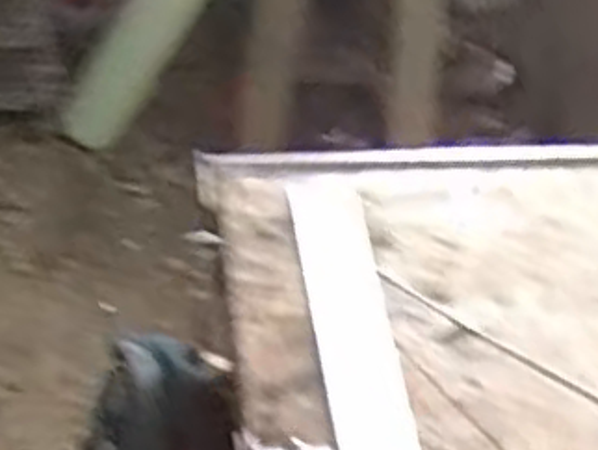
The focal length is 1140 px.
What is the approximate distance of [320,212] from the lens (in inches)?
37.29

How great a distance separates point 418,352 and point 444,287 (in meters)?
0.082

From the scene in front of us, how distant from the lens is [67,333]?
6.842 ft

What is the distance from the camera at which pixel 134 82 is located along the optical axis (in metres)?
2.543

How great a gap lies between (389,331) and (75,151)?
191.8cm

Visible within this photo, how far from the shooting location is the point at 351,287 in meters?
0.849

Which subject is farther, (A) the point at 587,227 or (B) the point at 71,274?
(B) the point at 71,274

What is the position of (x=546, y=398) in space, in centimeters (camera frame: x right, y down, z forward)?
(16.8, 11.7, 75.4)

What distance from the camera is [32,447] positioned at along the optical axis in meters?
1.842

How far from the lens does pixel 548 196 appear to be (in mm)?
988

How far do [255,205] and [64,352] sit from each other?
1.159m

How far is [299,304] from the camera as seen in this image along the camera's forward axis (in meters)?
0.824

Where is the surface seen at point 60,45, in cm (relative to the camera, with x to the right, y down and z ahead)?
(-54.9, -41.0, 274.5)

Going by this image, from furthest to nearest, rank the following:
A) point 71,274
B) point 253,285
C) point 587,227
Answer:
point 71,274, point 587,227, point 253,285

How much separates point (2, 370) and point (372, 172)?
1.186 metres

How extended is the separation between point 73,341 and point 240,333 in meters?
1.310

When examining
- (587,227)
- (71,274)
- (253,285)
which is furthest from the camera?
(71,274)

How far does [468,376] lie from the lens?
30.41 inches

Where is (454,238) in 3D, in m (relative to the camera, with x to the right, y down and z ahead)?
(0.124, 0.011, 0.905)

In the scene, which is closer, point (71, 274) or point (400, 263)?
point (400, 263)

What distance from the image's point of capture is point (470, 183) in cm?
102.0
